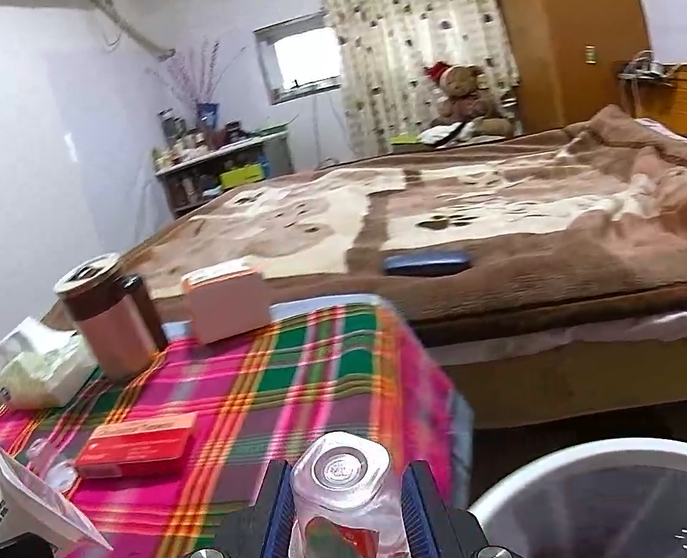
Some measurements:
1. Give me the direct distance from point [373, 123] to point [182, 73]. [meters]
1.284 meters.
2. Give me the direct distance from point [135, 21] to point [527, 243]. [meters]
2.769 meters.
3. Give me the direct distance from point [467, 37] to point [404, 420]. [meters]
2.586 meters.
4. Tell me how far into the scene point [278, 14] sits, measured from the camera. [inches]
95.5 inches.
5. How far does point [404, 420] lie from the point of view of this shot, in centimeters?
33.9 centimeters.
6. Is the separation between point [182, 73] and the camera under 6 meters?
Yes.
